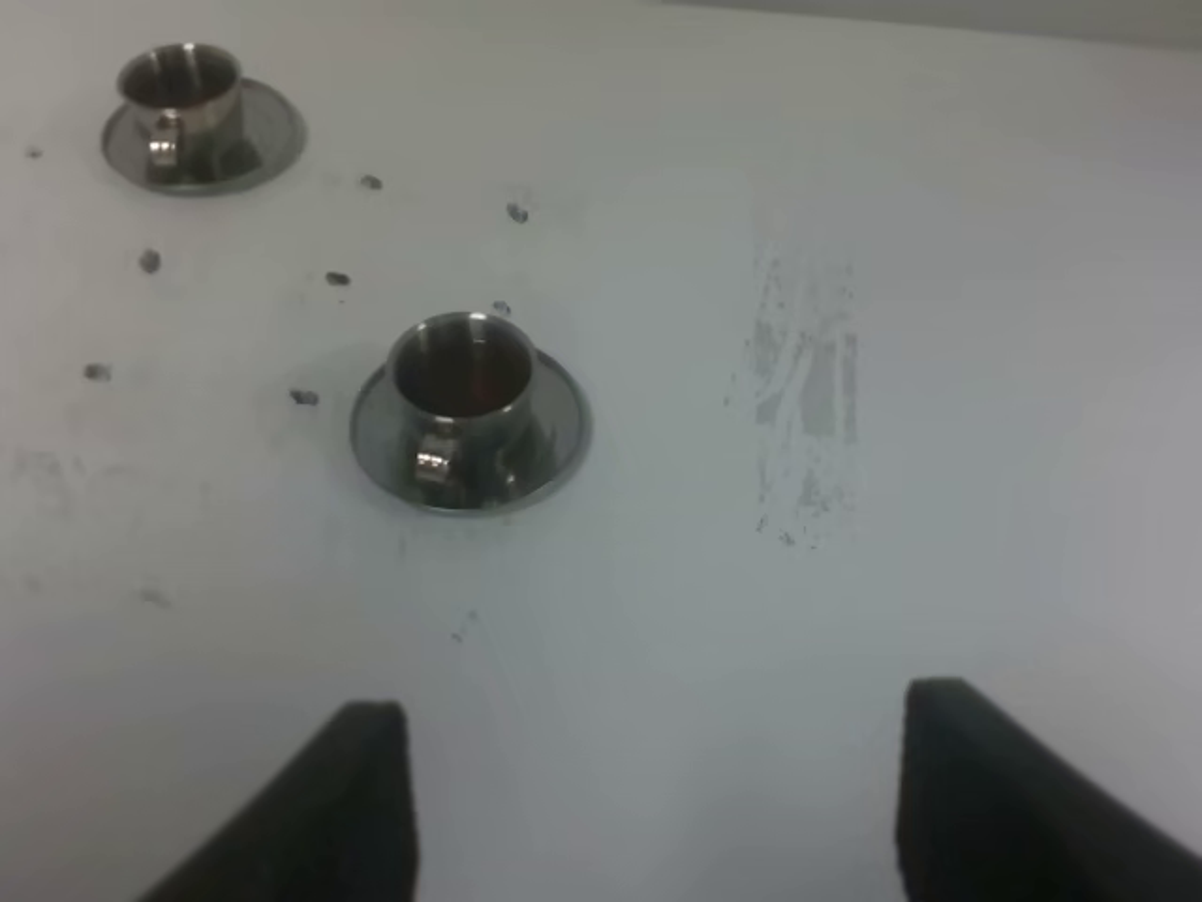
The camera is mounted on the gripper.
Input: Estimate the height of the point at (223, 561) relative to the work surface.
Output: 0.000 m
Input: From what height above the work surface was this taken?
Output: 0.356 m
